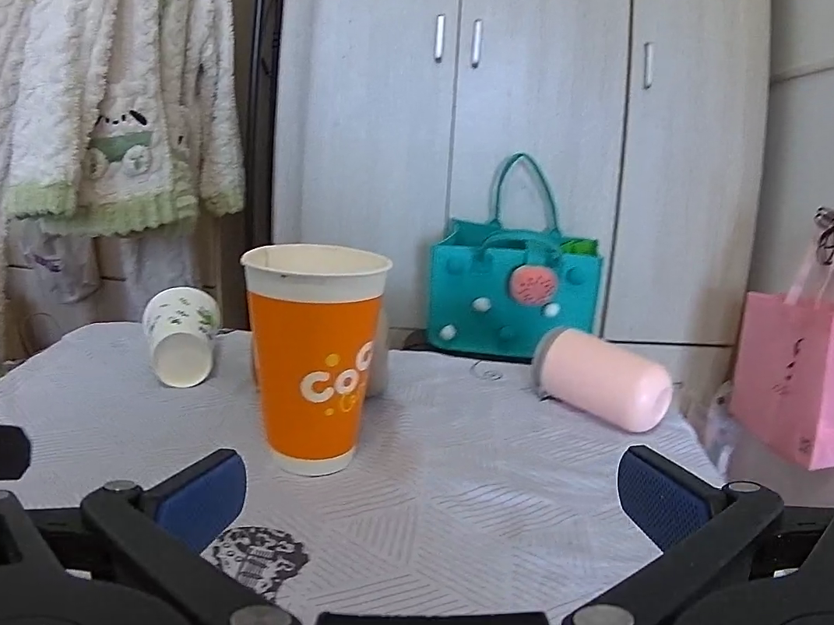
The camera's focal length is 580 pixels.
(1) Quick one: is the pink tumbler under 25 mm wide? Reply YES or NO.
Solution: NO
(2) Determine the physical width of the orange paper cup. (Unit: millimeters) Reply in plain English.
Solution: It measures about 71 mm.
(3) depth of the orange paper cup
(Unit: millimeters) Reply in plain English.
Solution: The orange paper cup sits about 310 mm away.
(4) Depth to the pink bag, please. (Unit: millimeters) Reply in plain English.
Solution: It's 840 mm away.
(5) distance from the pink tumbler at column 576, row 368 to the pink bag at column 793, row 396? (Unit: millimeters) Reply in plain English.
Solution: Around 634 mm, point to point.
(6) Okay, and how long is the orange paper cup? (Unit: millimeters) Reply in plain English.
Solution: About 141 mm.
